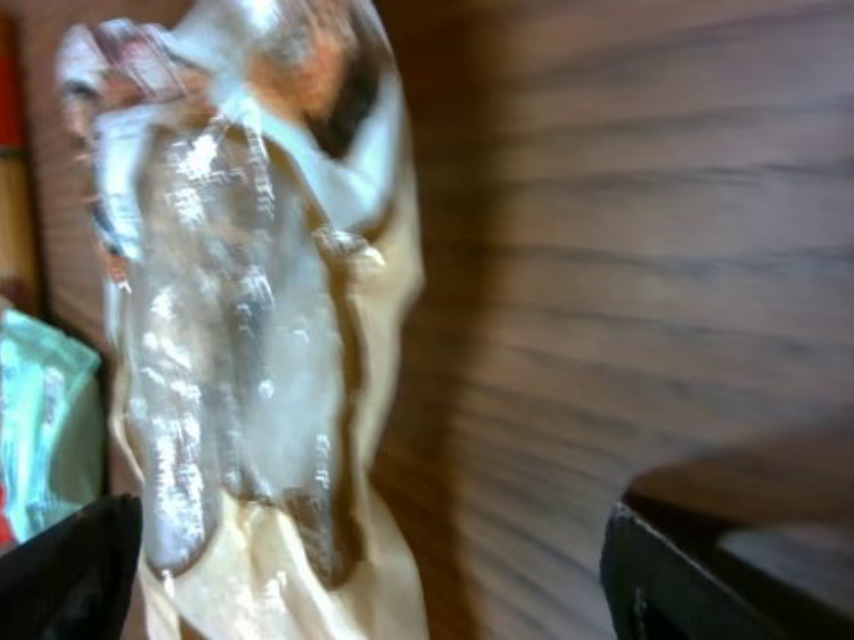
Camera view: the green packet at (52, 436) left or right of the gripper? Left, judging by the image.
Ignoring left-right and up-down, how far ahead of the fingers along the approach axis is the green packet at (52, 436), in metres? Close to 0.139 metres.
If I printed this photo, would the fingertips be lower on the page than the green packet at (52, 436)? Yes.
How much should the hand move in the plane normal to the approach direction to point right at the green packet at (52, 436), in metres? Shift 0.143 metres to the left and 0.084 metres down.
